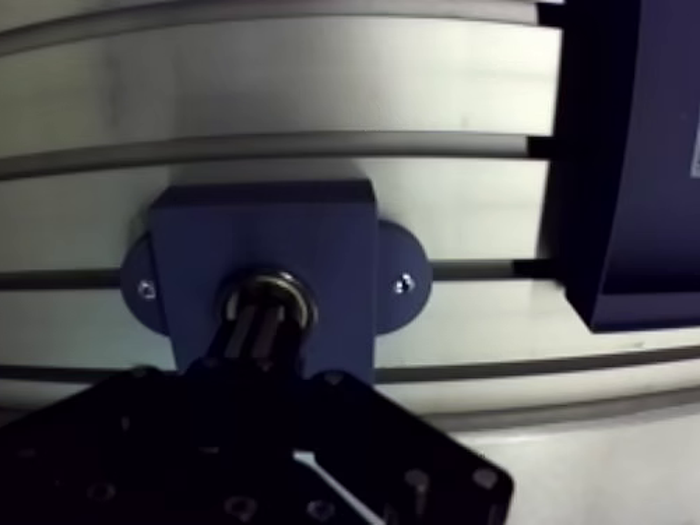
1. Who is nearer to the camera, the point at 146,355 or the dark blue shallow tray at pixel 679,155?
It's the dark blue shallow tray at pixel 679,155.
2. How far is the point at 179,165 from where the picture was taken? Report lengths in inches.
Its depth is about 7.3 inches.
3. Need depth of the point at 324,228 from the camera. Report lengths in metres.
Its depth is about 0.171 metres.
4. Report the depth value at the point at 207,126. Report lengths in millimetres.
Its depth is about 178 millimetres.
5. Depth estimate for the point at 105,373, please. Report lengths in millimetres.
Depth: 227 millimetres.
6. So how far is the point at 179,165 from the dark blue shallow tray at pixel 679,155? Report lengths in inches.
It's about 7.6 inches.
